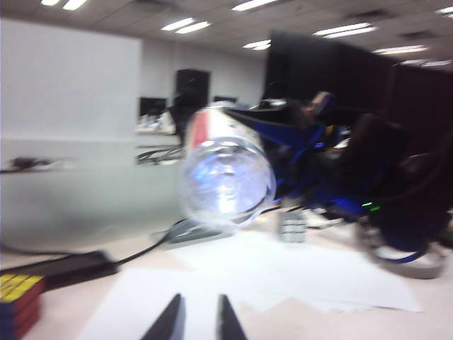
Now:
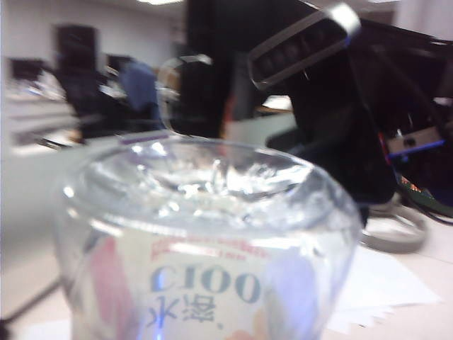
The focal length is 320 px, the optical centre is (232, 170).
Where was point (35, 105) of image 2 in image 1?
[153, 135]
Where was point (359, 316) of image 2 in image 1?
[342, 305]
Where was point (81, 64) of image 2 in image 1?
[191, 104]
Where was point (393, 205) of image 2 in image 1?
[425, 241]
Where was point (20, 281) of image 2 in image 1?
[125, 245]
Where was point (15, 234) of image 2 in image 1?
[126, 215]
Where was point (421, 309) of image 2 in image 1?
[399, 312]
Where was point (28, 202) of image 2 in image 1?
[137, 197]
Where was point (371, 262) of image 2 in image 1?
[378, 277]
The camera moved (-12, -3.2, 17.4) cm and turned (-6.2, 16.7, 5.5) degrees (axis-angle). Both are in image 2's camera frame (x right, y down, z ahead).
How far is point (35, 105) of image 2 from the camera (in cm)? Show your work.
Same point in image 1: (153, 135)
Lens distortion: small
Corrected for the turn = (153, 135) rotated by (6.2, -16.7, -5.5) degrees = (35, 106)
Disparity in y = 106 - 105 = 1 px, too small to triangulate
Depth ≈ 343.1 cm
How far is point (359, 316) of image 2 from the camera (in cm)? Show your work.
Same point in image 1: (342, 305)
Lens distortion: small
Corrected for the turn = (342, 305) rotated by (6.2, -16.7, -5.5) degrees = (252, 254)
Disparity in x = 252 - 359 = -107 px
Pixels from centre = 252 - 232 = 20 px
Depth = (focal length · move right - pixels from centre · move ahead) / disparity = (320 · (-12) - 20 · 17.4) / (-107) = (-3840 - 348) / (-107) = -4188 / (-107) = 39.1 cm
